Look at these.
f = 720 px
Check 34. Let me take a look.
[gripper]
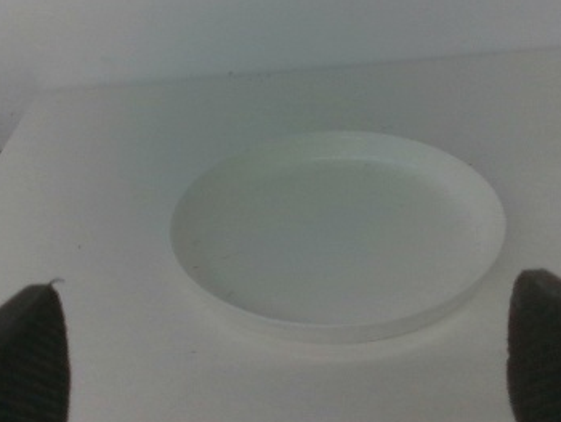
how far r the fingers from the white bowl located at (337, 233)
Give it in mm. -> 295 mm
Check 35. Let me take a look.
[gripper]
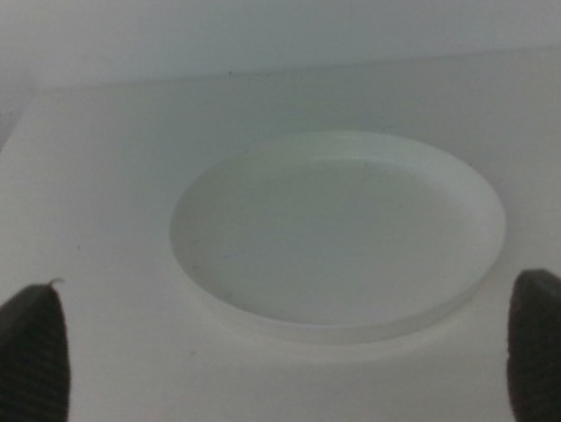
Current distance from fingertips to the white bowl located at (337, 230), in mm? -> 298 mm
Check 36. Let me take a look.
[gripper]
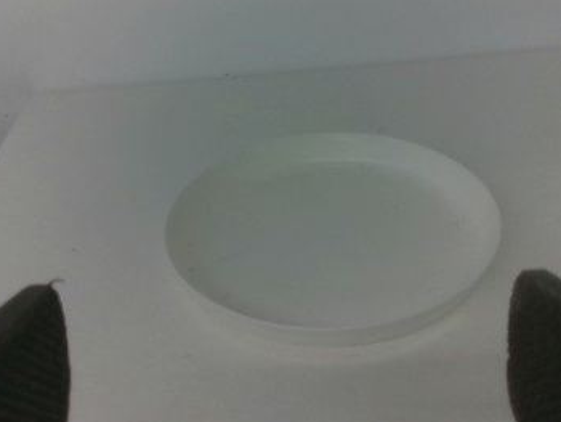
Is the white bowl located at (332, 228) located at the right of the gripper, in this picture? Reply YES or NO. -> YES
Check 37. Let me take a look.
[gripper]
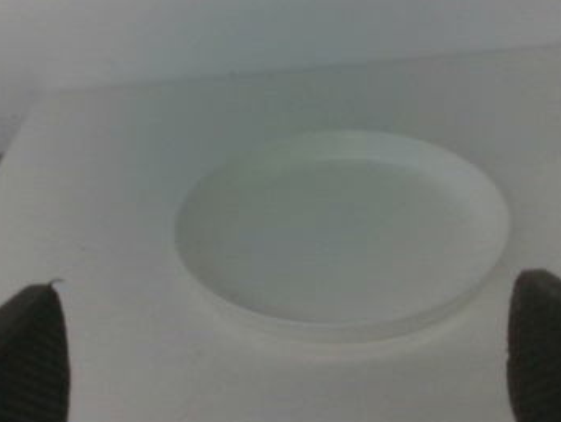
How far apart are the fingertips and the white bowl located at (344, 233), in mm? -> 296 mm
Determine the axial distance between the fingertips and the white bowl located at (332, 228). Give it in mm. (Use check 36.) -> 269 mm
